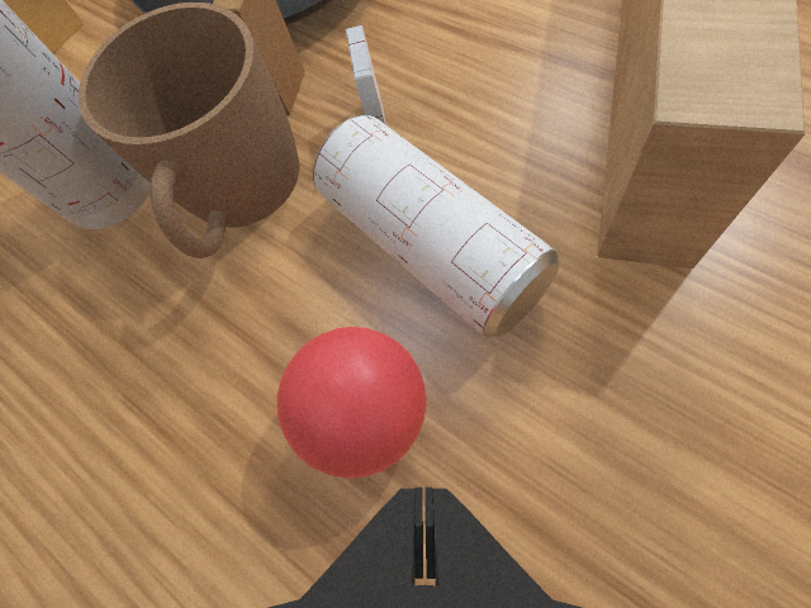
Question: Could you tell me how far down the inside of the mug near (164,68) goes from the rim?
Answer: 8.5 cm.

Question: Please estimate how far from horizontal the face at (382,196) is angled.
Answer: 30°.

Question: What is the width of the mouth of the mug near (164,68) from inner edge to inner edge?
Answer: 8.3 cm.

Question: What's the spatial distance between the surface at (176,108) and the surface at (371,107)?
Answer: 12.3 cm.

